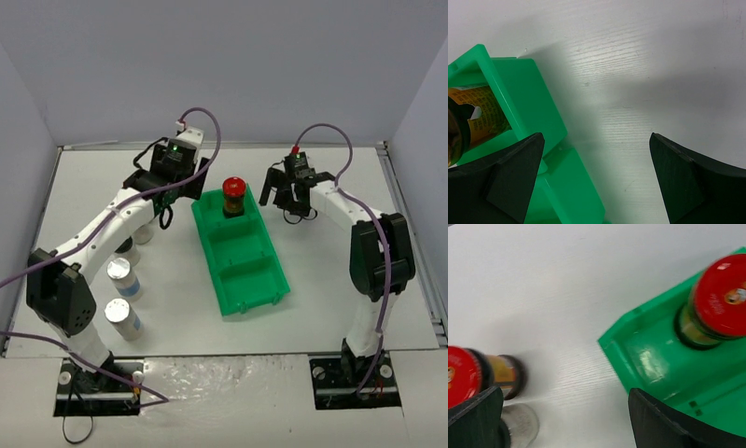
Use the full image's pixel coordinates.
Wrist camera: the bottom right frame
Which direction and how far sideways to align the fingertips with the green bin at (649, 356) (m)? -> About 0.104 meters right, I think.
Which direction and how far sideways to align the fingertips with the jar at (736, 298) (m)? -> About 0.132 meters right, I think.
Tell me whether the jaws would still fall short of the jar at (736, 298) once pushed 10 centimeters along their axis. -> no
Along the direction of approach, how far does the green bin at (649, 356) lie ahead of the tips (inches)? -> Around 5.5 inches forward.
